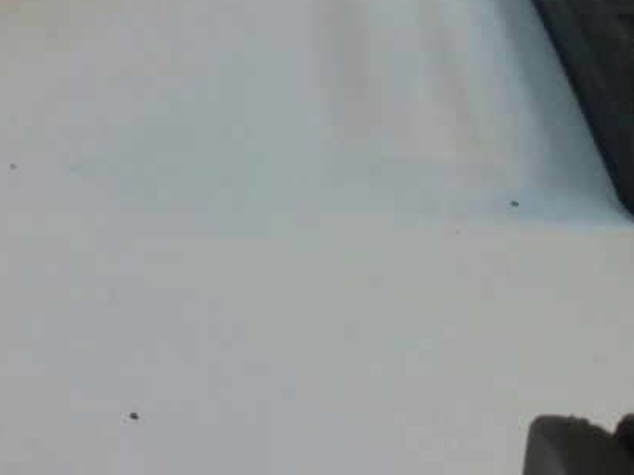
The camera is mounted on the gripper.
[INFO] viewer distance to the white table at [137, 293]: 30.9 cm
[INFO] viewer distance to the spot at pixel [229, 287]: 30.9 cm
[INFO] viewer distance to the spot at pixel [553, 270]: 31.3 cm
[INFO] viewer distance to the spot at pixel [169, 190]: 35.2 cm
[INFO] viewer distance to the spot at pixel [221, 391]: 27.5 cm
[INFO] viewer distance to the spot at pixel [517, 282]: 30.8 cm
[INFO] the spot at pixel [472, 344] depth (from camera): 28.8 cm
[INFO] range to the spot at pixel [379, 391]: 27.5 cm
